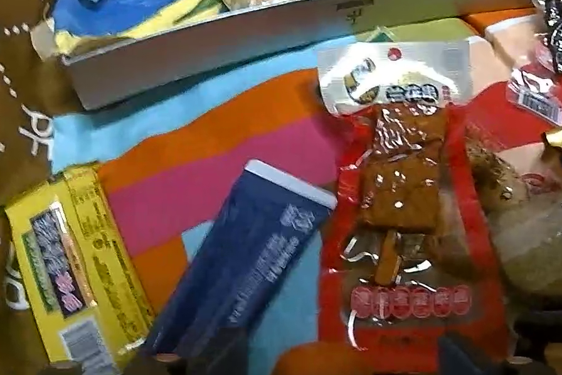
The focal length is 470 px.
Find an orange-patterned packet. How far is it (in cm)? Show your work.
Position in the image: (408, 269)
Opposite edges: (322, 250), (485, 226)
Apparent size = sqrt((485 - 322)^2 + (250 - 226)^2) = 165 px
Physical size ≈ 7.2 cm
Depth = focal length * physical size / apparent size = 470 * 7.2 / 165 = 20.5 cm
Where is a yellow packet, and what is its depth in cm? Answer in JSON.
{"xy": [91, 311], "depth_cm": 16.8}
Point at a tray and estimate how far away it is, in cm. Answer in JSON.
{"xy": [123, 67], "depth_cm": 22.0}
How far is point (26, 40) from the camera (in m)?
0.23
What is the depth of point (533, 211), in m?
0.21
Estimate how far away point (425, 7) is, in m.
0.27
